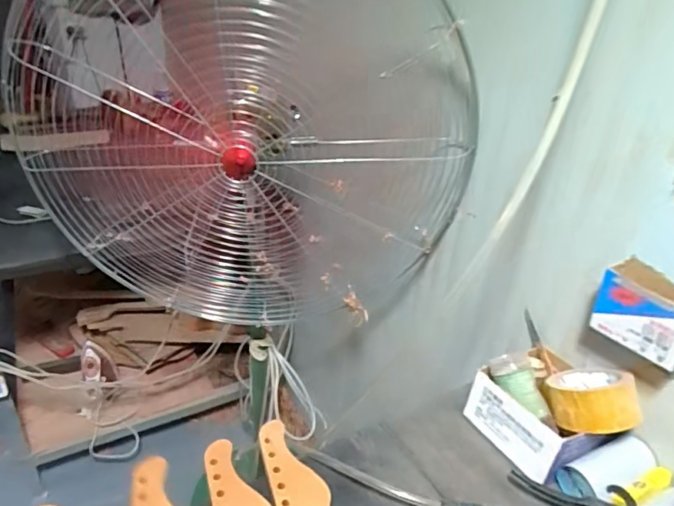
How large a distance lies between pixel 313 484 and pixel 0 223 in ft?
3.291

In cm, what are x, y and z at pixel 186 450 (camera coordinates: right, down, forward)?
(-49.3, 64.3, 164.9)

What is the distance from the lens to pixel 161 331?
1.670 m

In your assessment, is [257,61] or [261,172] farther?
[261,172]

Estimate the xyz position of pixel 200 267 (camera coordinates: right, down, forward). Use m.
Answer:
(-0.265, 0.029, 0.976)

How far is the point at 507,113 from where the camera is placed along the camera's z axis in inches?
37.80

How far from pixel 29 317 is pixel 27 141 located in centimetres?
66.9

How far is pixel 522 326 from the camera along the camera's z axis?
3.428 feet

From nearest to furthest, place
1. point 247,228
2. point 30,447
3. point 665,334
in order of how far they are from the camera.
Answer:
point 665,334 → point 247,228 → point 30,447

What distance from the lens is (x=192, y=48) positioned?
692 mm

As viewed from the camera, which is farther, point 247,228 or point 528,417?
point 247,228

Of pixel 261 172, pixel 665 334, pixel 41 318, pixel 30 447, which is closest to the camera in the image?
pixel 665 334

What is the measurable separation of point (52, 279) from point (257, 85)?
47.75 inches

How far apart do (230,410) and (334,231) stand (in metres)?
1.005

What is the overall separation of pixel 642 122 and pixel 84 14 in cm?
181.5

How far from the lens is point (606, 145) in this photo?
28.11 inches

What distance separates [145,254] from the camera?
3.044 ft

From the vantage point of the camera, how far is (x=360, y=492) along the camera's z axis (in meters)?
0.670

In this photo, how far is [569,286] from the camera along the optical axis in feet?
2.991

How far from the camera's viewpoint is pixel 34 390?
1560mm

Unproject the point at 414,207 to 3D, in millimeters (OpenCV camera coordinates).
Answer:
(150, -89, 1009)

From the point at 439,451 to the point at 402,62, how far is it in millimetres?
565

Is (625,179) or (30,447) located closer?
(625,179)
